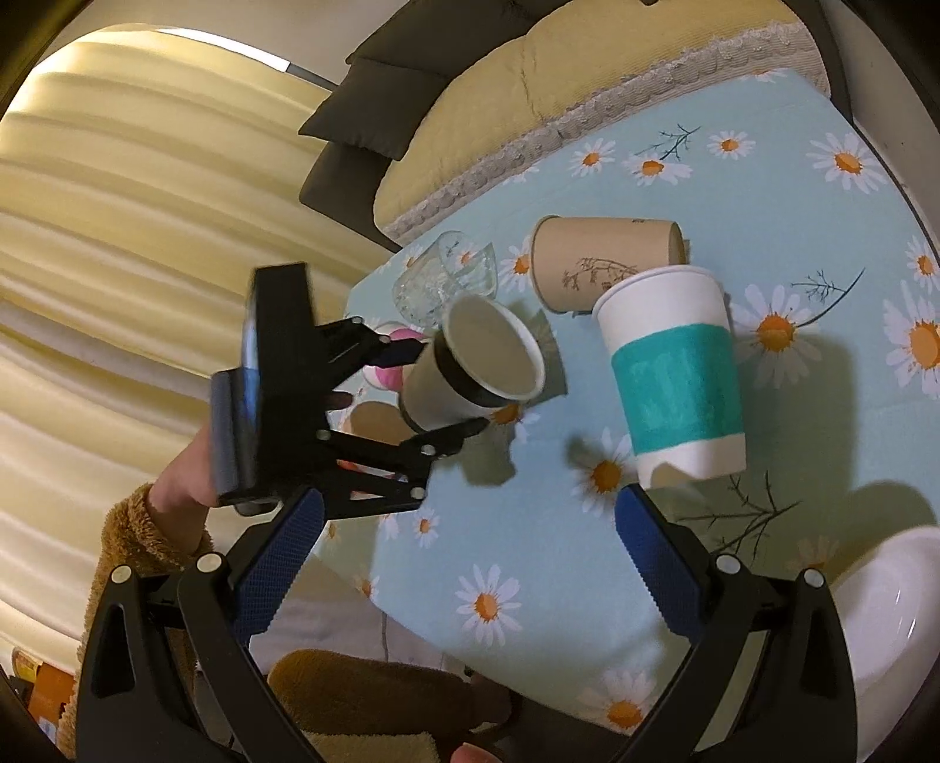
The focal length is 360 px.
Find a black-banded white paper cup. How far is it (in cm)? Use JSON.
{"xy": [484, 361], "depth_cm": 21.1}
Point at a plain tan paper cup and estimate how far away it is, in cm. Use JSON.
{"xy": [579, 255], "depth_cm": 19.5}
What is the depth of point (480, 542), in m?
0.26
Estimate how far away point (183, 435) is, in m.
0.74
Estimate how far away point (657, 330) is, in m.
0.14
